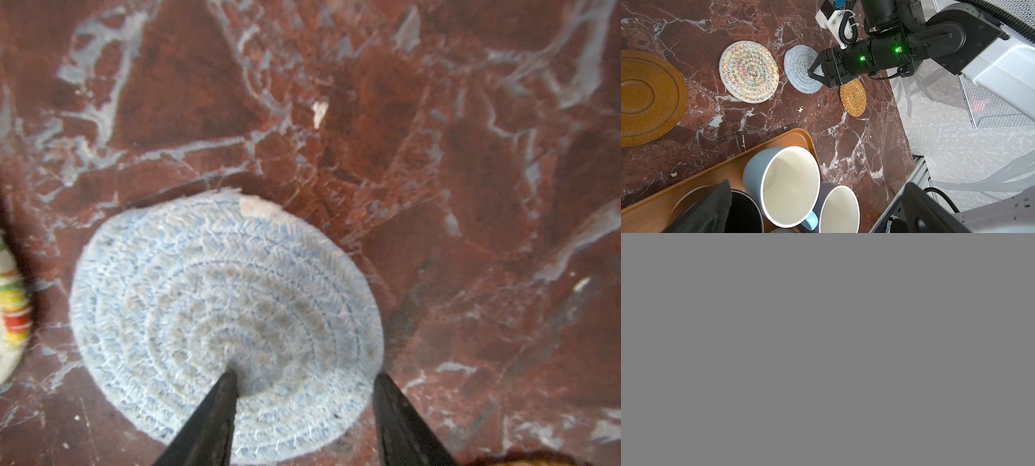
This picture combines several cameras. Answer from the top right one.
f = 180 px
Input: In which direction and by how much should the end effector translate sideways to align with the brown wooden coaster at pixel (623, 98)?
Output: 22.5 centimeters to the left.
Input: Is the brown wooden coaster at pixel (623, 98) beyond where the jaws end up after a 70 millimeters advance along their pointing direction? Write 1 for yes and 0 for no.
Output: 1
